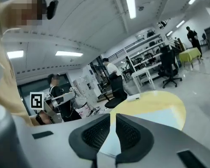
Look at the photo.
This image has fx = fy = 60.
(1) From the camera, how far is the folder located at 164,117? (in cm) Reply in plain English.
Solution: The folder located at 164,117 sits 23.4 cm from the camera.
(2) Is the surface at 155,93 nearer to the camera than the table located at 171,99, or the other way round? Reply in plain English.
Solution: Comparing the table located at 171,99 with the surface at 155,93, the nearer to the camera is the table located at 171,99.
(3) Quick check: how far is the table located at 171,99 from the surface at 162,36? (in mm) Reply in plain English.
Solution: As the crow flies, the table located at 171,99 to the surface at 162,36 is 3490 mm.
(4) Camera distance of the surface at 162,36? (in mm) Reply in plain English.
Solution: From the lens, the surface at 162,36 is about 1863 mm away.
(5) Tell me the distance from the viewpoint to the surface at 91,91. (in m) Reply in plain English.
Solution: The distance between the lens and the surface at 91,91 is 3.869 m.
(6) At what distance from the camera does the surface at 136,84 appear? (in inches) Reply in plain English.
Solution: The depth of the surface at 136,84 is 76.3 in.
